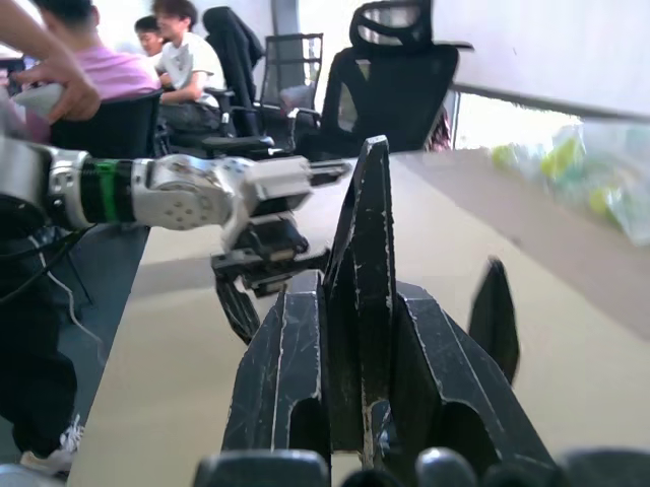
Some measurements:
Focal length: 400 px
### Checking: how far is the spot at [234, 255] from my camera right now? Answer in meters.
Maybe 0.300 m.

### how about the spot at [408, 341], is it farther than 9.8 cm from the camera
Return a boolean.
False

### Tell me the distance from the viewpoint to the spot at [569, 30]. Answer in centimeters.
The camera is 85.0 cm from the spot at [569, 30].

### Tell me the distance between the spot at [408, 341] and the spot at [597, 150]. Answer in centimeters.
Approximately 65.3 cm.

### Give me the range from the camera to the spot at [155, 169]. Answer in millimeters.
Roughly 331 mm.

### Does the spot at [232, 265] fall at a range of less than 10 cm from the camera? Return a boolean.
False

